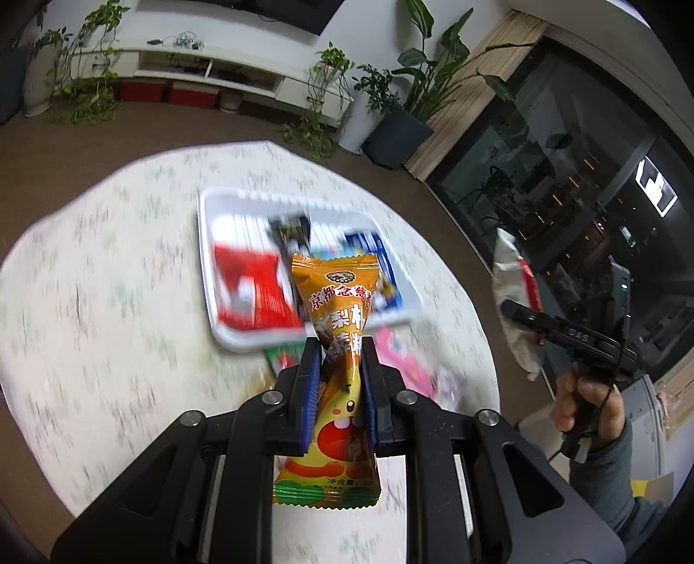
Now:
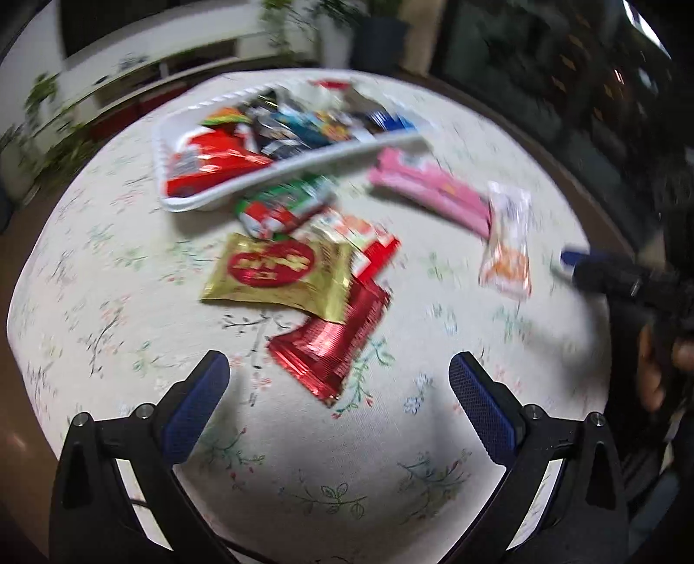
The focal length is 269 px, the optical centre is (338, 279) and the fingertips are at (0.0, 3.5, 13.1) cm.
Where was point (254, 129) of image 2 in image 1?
[290, 274]
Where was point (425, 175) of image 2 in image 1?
[403, 360]
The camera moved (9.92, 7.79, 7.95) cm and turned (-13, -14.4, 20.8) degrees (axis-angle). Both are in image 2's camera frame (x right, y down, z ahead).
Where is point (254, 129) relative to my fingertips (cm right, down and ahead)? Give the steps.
Same point in image 1: (290, 274)
Lens distortion: too large to triangulate
Depth by eye ≈ 25.1 cm
Right of the camera ≈ -9.2 cm
Down from the camera ≈ -16.3 cm
Offset = (right, down, depth) - fingertips = (-9.2, -16.3, 25.1) - (0.0, 3.5, 13.1) = (-9.2, -19.8, 12.0) cm
Between the fingers? no
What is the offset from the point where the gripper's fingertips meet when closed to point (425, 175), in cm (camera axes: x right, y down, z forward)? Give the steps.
Same point in image 1: (403, 360)
Lens distortion: too large to triangulate
Depth by eye ≈ 23.5 cm
Right of the camera ≈ 8.3 cm
Down from the camera ≈ -10.0 cm
Offset = (right, down, depth) - fingertips = (8.3, -10.0, 23.5) - (0.0, 3.5, 13.1) = (8.3, -13.5, 10.4) cm
Between the fingers? no
